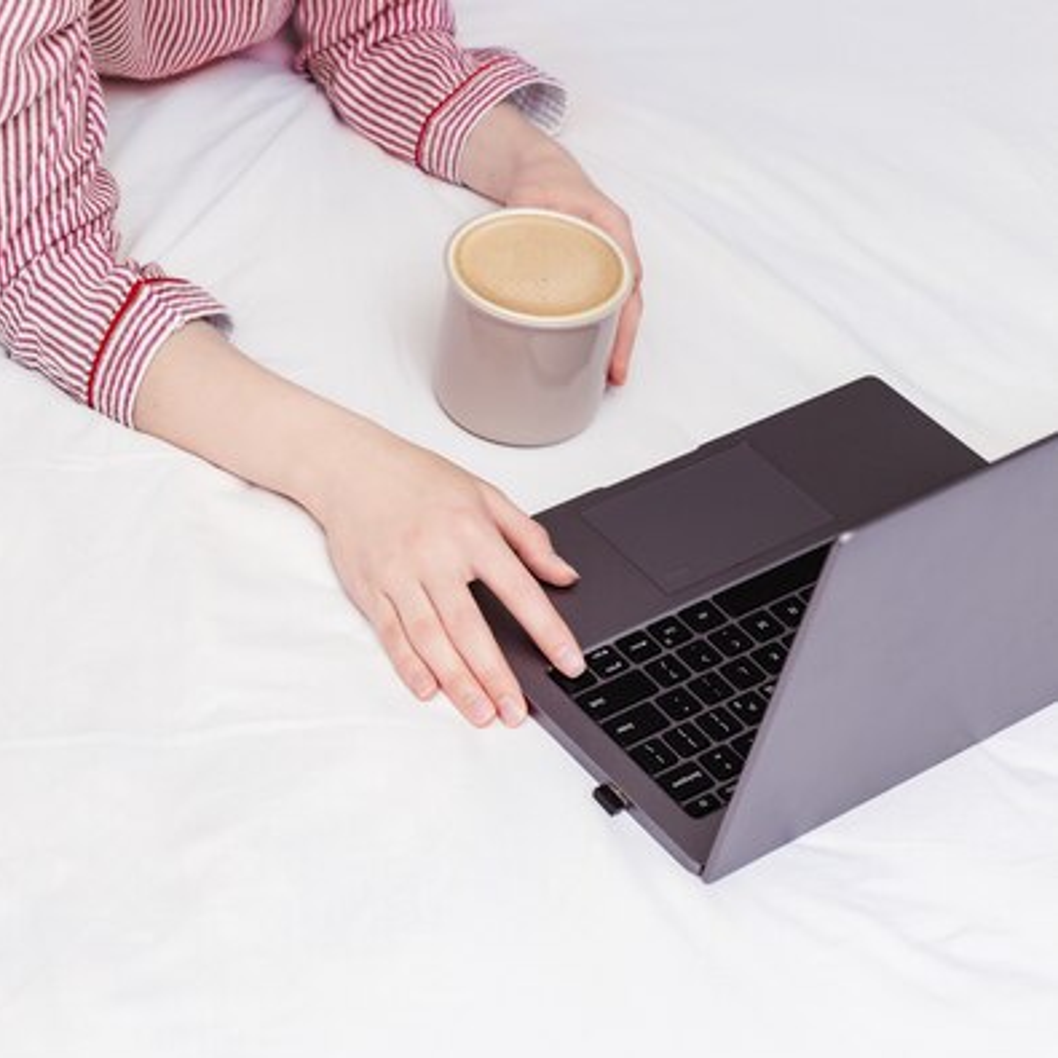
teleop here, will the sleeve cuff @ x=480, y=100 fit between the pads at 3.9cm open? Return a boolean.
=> False
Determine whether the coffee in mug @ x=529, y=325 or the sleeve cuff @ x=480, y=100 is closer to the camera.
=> The coffee in mug.
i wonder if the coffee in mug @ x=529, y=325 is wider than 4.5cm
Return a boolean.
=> True
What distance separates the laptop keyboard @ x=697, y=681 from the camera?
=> Around 122cm.
